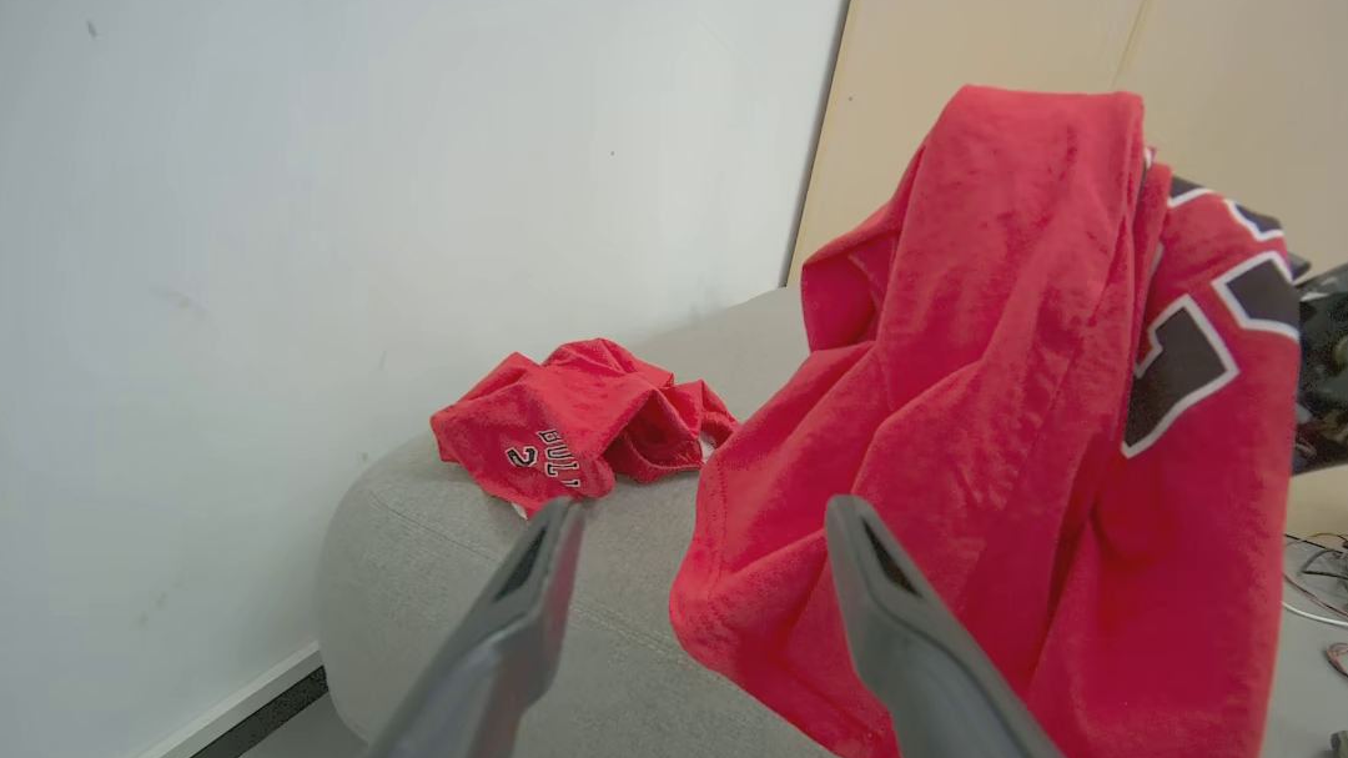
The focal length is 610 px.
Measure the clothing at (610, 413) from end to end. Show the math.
Real size: about 20.7 cm
Edge pixels: (440, 449), (713, 392)
Size in pixels = sqrt((713 - 440)^2 + (449 - 392)^2) = 279 px
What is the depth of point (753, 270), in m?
1.407
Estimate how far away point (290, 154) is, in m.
0.449
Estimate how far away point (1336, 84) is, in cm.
96.3
